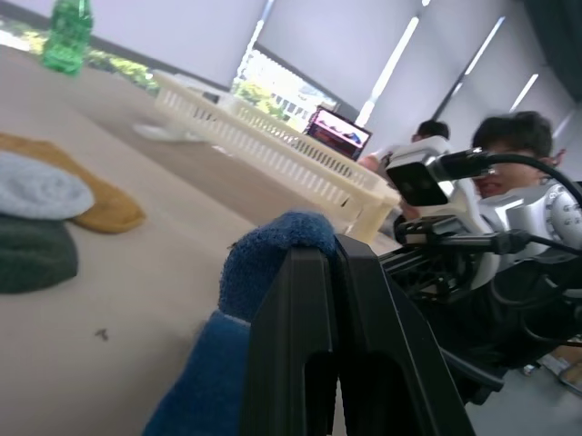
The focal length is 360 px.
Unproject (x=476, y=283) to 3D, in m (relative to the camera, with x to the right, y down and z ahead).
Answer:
(0.128, 0.044, 0.249)

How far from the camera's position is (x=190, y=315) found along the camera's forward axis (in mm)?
228

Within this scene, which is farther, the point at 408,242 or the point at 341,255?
the point at 408,242

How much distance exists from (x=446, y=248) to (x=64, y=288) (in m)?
0.234

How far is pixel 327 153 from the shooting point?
62.7 centimetres

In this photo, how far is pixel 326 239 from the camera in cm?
9.0

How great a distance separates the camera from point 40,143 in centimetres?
31.9

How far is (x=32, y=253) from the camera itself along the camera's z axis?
20.0 centimetres

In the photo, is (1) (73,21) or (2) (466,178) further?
(1) (73,21)

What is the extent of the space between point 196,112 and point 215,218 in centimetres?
14.2

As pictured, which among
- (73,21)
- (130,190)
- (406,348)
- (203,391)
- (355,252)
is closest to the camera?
(406,348)

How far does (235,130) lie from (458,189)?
0.890 feet

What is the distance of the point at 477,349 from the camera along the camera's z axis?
2.799ft

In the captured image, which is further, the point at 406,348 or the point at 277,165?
the point at 277,165

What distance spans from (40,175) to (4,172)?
0.022m

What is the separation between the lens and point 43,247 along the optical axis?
0.211 metres

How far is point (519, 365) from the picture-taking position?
86.3cm

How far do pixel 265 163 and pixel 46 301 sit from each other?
283 mm

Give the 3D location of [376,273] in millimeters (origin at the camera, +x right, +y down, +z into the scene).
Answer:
(17, 11, 74)

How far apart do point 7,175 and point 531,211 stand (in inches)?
15.41

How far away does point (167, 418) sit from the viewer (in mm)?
159

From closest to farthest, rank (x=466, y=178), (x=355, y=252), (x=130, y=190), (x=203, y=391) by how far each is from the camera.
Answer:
(x=355, y=252)
(x=203, y=391)
(x=466, y=178)
(x=130, y=190)

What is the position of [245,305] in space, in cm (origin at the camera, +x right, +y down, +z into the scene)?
(-1.4, 2.7, 11.3)
